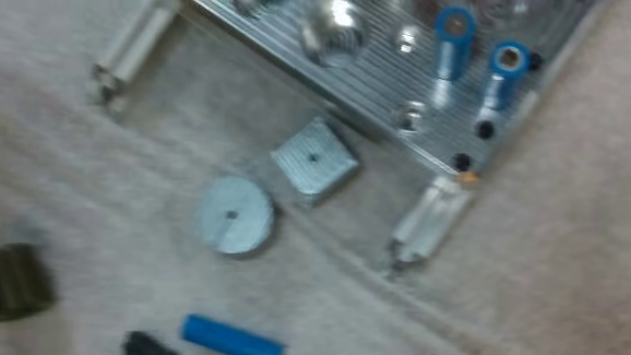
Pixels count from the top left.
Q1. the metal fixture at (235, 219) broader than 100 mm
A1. No.

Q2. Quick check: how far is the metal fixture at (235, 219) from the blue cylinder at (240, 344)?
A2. 79 mm.

